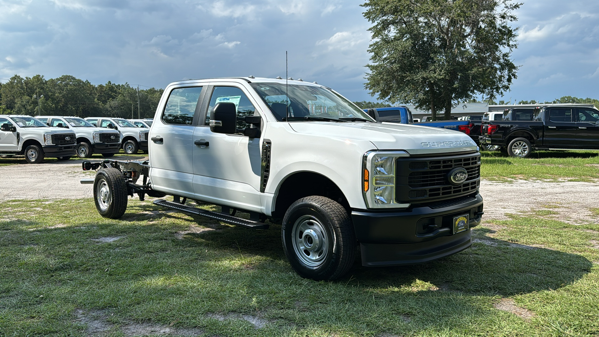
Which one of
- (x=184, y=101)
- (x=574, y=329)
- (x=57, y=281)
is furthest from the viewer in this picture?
(x=184, y=101)

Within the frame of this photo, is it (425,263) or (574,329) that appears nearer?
(574,329)

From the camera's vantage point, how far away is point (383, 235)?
153 inches

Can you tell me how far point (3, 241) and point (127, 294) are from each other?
2777mm

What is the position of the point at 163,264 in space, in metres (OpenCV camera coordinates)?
(-1.40, 0.99, 4.72)

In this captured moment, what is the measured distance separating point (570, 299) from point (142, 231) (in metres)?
5.03

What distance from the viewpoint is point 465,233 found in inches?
178

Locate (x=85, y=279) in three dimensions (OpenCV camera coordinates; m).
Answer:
(-1.99, 1.04, 4.25)

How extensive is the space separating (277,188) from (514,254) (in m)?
2.78

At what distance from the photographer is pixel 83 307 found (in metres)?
3.64

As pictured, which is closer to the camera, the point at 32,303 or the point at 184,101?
the point at 32,303

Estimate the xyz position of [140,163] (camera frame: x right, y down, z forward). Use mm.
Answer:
(-2380, -76, 6855)

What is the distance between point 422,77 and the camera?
99.7 feet

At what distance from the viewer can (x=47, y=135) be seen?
57.4ft

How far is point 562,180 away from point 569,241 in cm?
730

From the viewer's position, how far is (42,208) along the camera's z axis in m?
7.86

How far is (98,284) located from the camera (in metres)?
4.13

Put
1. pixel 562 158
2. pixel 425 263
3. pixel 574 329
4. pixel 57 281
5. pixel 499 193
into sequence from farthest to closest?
pixel 562 158, pixel 499 193, pixel 425 263, pixel 57 281, pixel 574 329

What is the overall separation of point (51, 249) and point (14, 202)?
13.2ft

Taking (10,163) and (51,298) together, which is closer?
(51,298)

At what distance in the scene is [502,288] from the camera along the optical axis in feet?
13.4

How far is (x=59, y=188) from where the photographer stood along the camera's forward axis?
1047cm

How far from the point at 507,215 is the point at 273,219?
4.31m
